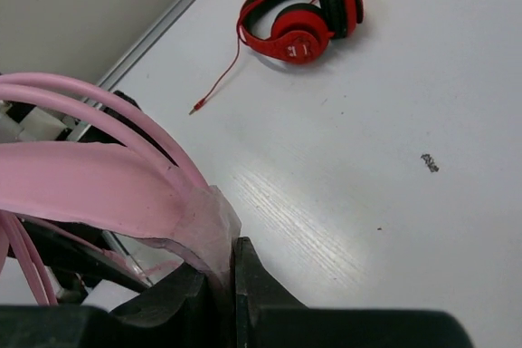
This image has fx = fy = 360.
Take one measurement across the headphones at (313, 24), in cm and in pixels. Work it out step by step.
Real size ≈ 18.7 cm
Edges: (237, 24), (356, 24)
Size in pixels = 356 − 237 = 119 px
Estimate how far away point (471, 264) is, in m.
0.409
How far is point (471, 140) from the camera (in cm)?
45.2
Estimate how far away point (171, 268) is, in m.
0.534
